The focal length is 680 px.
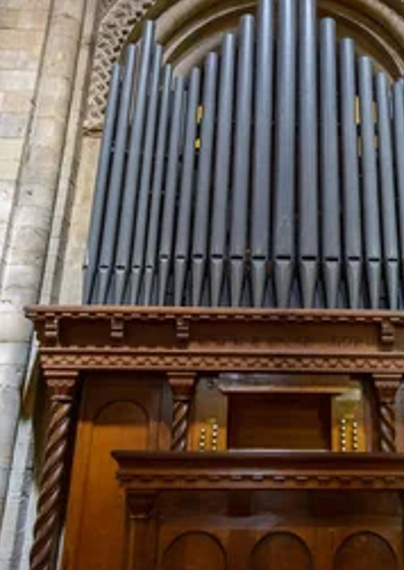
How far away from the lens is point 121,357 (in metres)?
5.14

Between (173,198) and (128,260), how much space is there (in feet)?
2.07

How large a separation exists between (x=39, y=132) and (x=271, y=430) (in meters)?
3.18

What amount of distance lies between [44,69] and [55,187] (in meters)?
1.15

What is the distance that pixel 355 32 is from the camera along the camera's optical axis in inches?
286

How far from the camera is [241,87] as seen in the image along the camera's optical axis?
6041 mm

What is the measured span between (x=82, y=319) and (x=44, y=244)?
89cm

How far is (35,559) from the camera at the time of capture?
486 centimetres

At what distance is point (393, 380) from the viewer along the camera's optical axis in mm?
4950

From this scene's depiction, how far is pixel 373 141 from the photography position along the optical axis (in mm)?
5721

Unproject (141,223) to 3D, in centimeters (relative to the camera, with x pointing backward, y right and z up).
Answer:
(-557, -46, 51)

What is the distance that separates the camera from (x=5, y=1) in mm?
6446

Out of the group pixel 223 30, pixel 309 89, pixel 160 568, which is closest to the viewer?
pixel 160 568

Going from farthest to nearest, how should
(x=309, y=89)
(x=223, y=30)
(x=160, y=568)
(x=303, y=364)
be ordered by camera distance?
(x=223, y=30), (x=309, y=89), (x=303, y=364), (x=160, y=568)

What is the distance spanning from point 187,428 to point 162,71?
10.7 ft

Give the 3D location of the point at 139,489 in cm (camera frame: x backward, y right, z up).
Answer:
(-363, -31, -105)

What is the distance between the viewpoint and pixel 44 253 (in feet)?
18.8

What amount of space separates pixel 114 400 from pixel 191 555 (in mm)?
1835

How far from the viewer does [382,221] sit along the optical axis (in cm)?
543

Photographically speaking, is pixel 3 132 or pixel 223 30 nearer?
pixel 3 132

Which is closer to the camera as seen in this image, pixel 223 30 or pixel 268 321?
pixel 268 321

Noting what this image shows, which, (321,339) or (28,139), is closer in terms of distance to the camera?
(321,339)

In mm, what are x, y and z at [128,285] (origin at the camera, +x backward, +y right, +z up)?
(-5423, -554, 10)
